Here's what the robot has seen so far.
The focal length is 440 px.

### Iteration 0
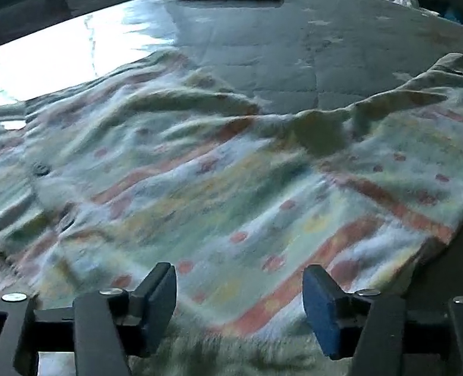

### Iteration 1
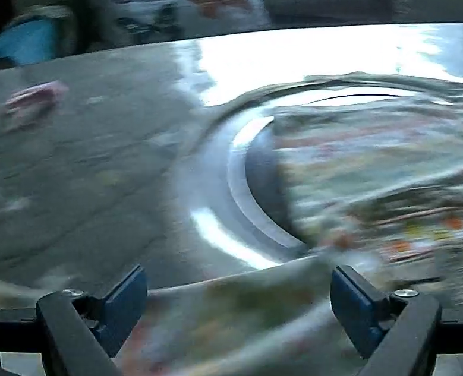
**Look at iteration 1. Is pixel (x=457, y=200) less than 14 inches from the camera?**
Yes

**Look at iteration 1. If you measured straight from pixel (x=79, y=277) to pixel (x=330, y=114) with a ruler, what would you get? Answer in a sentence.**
Pixel (x=330, y=114) lies at a distance from pixel (x=79, y=277) of about 10.0 inches.

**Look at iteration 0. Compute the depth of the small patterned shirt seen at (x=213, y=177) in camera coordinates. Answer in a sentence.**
From the lens, the small patterned shirt seen at (x=213, y=177) is about 11.0 inches away.

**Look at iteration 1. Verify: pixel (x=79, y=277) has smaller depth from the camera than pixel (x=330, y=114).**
Yes

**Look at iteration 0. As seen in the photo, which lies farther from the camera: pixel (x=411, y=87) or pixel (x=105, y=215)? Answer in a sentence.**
For pixel (x=411, y=87) versus pixel (x=105, y=215), the deeper object is pixel (x=411, y=87).

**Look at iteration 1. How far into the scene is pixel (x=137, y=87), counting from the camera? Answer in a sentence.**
The estimated depth of pixel (x=137, y=87) from the camera is 19.1 inches.

